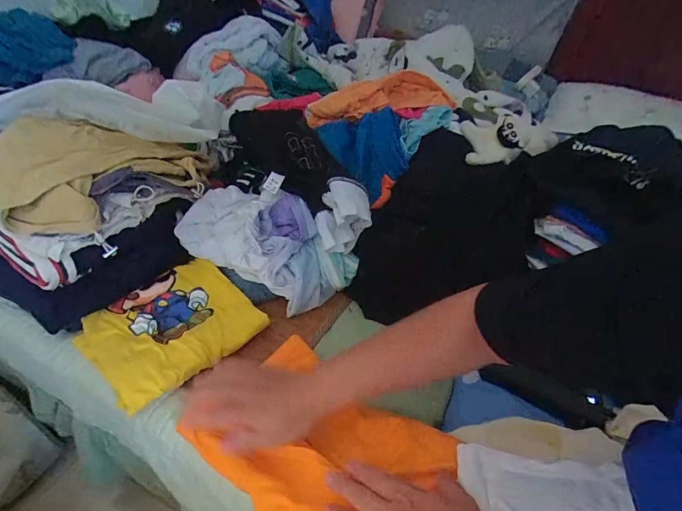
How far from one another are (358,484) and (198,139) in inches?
21.66

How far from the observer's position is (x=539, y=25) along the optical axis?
1774 mm

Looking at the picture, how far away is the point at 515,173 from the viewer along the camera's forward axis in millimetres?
640

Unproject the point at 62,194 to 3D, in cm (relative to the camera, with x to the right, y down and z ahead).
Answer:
(-33.6, -7.4, 43.2)

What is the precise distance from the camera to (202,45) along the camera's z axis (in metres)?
1.05

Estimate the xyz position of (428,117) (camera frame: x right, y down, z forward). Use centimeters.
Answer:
(17.4, -27.5, 71.5)

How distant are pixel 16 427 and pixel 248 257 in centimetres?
58.3

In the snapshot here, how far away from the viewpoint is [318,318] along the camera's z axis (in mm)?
588

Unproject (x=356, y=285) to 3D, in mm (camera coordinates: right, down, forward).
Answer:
(27, 52, 611)

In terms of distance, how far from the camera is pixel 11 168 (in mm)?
455

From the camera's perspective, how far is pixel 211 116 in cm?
58.7

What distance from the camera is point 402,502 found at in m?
0.30

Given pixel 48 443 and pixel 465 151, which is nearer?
pixel 465 151

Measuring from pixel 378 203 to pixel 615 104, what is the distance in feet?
4.19

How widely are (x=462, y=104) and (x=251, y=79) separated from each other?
0.59 m

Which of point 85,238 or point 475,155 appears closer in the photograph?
point 85,238

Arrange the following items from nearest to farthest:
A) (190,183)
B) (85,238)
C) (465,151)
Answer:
(85,238), (190,183), (465,151)

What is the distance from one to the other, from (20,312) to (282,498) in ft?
1.60

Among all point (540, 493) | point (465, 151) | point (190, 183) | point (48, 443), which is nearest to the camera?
point (540, 493)

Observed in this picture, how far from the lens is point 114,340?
1.613ft

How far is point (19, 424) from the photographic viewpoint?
0.68m

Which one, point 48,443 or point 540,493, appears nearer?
point 540,493

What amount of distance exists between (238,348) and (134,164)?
0.974 feet
